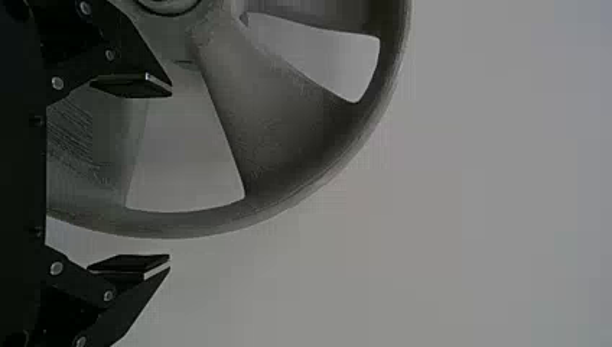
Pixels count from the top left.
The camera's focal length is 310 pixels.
The surface at 403,94 and the surface at 387,206 sit about 10.2 cm from each other.
Going straight from the surface at 257,29 to the surface at 505,237 covers 29.6 cm.
Measured in 3D, the distance from the surface at 316,206 to the surface at 565,272 is 23.4 cm.
The surface at 406,110 lies at roughly 28.3 cm from the camera.
The surface at 403,94 has a depth from the camera of 28.3 cm.
